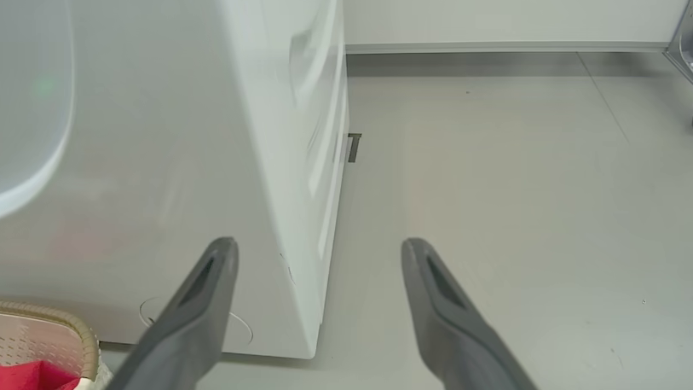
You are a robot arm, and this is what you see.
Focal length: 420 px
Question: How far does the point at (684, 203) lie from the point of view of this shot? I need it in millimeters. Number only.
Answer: 608

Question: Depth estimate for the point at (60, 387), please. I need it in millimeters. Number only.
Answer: 335

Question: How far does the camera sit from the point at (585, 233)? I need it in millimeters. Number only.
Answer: 574

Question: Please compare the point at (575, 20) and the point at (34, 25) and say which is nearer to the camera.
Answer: point at (34, 25)

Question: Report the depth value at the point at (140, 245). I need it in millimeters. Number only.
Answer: 302

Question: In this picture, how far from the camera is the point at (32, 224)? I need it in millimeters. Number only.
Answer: 290

